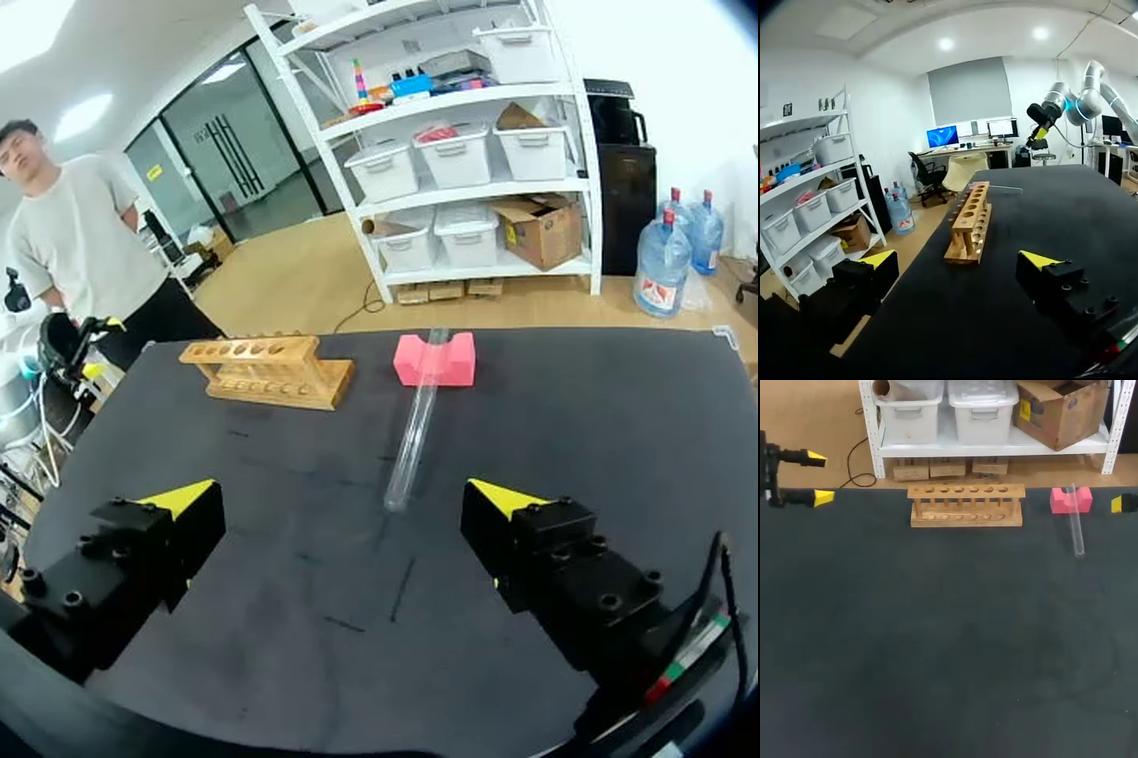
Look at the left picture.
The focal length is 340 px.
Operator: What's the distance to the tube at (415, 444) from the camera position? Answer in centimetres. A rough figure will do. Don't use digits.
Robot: Thirty-one centimetres.
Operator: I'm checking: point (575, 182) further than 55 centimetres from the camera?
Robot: Yes.
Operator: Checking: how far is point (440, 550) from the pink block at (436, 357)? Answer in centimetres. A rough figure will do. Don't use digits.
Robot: Nineteen centimetres.
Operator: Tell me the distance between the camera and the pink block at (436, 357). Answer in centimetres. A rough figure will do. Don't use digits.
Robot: Thirty-five centimetres.
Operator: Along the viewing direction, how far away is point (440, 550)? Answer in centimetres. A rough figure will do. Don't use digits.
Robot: Twenty-four centimetres.
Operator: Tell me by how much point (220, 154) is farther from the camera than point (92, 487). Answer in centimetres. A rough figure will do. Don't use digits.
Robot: Two hundred fifty-six centimetres.
